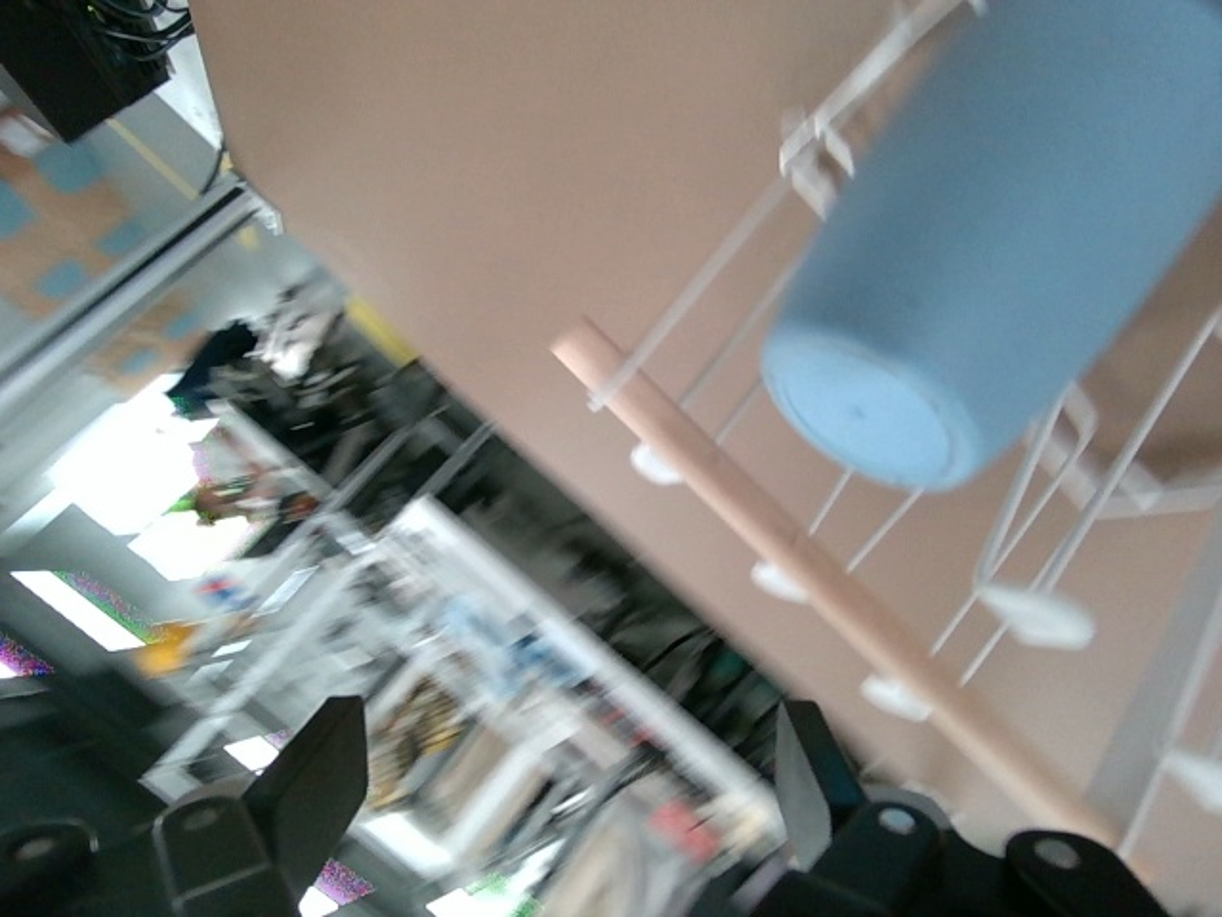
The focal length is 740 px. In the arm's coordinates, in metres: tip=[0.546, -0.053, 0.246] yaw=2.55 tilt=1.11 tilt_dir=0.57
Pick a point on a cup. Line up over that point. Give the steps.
Cup: at (993, 239)
Going straight down, the gripper lands at: (1018, 153)
Offset right in the image: about 0.018 m (measured parallel to the ground, though from here the point appears left of the landing spot)
Offset up in the image: about 0.076 m (measured parallel to the ground, though from here the point appears below the landing spot)
Image right, in the arm's axes = (cos(yaw), sin(yaw)) = (cos(2.55), sin(2.55)) = (-0.830, 0.558)
Image up, in the arm's axes = (-sin(yaw), cos(yaw)) = (-0.558, -0.830)
Move = offset right * image right + offset up * image up = 0.018 * (-0.830, 0.558) + 0.076 * (-0.558, -0.830) = (-0.057, -0.053) m
New position = tip + move = (0.546, -0.053) + (-0.057, -0.053) = (0.489, -0.106) m
Length of the move = sqrt((-0.057)^2 + (-0.053)^2) = 0.078 m
Already lined up (within 0.02 m)? 0.078 >= 0.02, so no
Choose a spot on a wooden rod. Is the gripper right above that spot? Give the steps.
Wooden rod: at (804, 583)
Going straight down, the gripper lands at: (1018, 153)
Offset right in the image: about 0.021 m (measured parallel to the ground, though from here the point appears left of the landing spot)
Offset up in the image: about -0.027 m
Image right, in the arm's axes = (cos(yaw), sin(yaw)) = (cos(2.55), sin(2.55)) = (-0.830, 0.558)
Image up, in the arm's axes = (-sin(yaw), cos(yaw)) = (-0.558, -0.830)
Move = offset right * image right + offset up * image up = 0.021 * (-0.830, 0.558) + (-0.027) * (-0.558, -0.830) = (-0.002, 0.034) m
New position = tip + move = (0.546, -0.053) + (-0.002, 0.034) = (0.544, -0.019) m
Length of the move = sqrt((-0.002)^2 + 0.034^2) = 0.034 m
Lined up (within 0.02 m)? 0.034 >= 0.02, so no
